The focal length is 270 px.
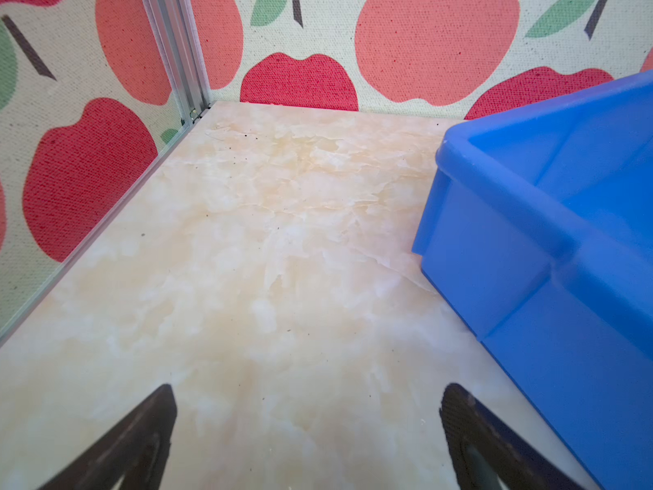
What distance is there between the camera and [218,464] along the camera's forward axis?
0.132 meters

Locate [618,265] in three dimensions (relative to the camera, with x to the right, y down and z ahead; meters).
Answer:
(0.093, 0.006, 0.093)

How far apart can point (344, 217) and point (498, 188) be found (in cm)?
13.6

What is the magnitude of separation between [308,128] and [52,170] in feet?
0.860

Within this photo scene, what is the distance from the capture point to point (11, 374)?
15.0cm

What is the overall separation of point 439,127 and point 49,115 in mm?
408

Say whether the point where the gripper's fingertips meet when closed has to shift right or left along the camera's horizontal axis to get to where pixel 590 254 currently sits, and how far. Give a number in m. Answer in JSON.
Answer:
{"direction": "right", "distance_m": 0.094}

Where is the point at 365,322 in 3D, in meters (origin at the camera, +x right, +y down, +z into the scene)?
(0.025, 0.047, 0.181)

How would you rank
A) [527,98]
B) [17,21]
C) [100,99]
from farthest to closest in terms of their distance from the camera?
[527,98]
[100,99]
[17,21]

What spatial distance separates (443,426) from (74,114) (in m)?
0.367

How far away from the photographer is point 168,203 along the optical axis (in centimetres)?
24.5

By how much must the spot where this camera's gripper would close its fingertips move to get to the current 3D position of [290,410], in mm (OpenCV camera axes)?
(-13, 34, 53)

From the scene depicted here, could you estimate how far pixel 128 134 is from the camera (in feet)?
1.039

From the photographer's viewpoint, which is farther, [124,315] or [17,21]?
[17,21]

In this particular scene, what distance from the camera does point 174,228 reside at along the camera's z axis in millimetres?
226

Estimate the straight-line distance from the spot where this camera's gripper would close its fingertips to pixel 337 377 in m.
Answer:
0.070

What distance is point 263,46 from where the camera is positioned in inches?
14.53

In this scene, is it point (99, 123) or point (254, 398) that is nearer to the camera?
point (254, 398)

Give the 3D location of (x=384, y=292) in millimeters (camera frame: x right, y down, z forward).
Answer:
(40, 31, 196)

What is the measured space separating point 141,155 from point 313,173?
24.0cm

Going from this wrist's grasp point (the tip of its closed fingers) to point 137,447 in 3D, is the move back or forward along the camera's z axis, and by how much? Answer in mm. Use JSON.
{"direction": "back", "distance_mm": 23}

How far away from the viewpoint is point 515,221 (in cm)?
11.6

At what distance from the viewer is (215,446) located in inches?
5.36

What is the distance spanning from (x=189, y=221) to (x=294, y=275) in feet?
0.352

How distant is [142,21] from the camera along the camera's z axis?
1.049ft

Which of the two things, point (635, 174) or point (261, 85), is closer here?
point (635, 174)

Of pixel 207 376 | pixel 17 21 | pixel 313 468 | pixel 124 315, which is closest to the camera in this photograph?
pixel 313 468
